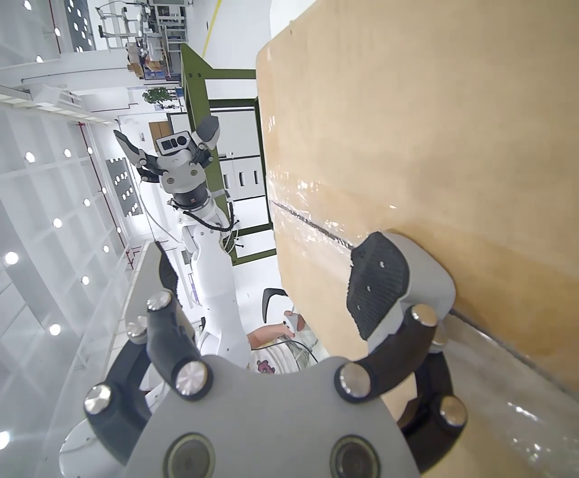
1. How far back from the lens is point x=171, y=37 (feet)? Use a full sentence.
Point x=171, y=37 appears at a camera distance of 13.3 feet.
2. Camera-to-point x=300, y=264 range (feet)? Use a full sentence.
In this image, the depth of point x=300, y=264 is roughly 0.6 feet.
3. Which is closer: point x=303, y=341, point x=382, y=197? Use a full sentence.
Weighing point x=303, y=341 against point x=382, y=197 for camera distance, the nearer is point x=382, y=197.
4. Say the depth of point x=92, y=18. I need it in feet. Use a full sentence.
Along the camera's viewing axis, point x=92, y=18 is 12.9 feet out.
